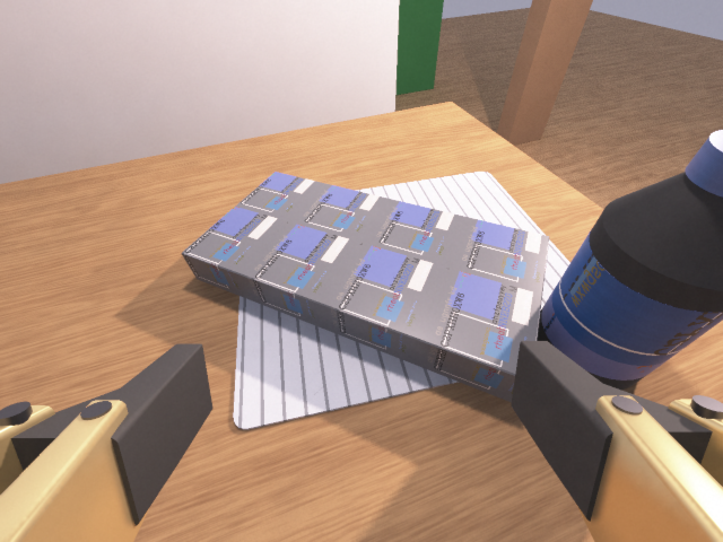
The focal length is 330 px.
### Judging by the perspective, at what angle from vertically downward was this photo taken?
Approx. 42°

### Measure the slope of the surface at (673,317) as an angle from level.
Approx. 90°

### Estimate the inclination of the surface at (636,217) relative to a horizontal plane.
Approx. 55°

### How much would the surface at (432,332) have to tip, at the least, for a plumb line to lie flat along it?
Approx. 90°

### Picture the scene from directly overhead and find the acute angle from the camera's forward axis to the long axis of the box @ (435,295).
Approx. 63°

